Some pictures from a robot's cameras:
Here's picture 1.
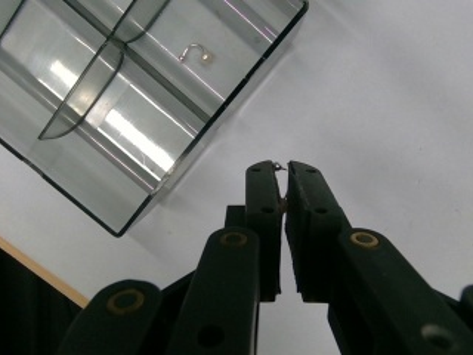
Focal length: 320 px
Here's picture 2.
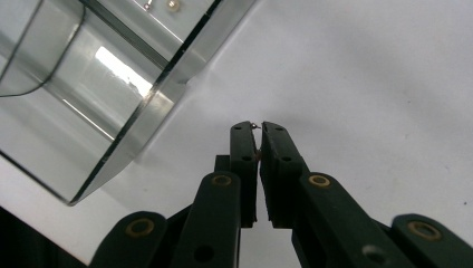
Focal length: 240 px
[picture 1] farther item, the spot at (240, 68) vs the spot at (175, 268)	The spot at (175, 268)
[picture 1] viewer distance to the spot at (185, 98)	0.169 m
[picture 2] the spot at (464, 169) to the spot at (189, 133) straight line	0.139 m
